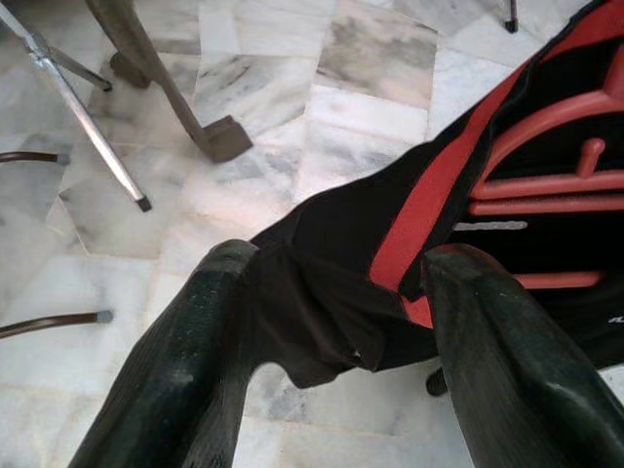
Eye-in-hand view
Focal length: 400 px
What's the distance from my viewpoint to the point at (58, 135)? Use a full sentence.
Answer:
From the lens, the point at (58, 135) is about 108.1 centimetres away.
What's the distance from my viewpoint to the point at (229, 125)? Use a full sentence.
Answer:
From the lens, the point at (229, 125) is about 102.5 centimetres away.
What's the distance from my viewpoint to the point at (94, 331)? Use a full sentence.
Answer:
From the lens, the point at (94, 331) is about 83.3 centimetres away.
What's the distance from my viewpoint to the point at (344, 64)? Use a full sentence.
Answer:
From the lens, the point at (344, 64) is about 110.4 centimetres away.
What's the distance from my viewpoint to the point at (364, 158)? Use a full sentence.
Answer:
From the lens, the point at (364, 158) is about 96.5 centimetres away.
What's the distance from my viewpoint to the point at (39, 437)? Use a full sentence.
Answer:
From the lens, the point at (39, 437) is about 75.4 centimetres away.
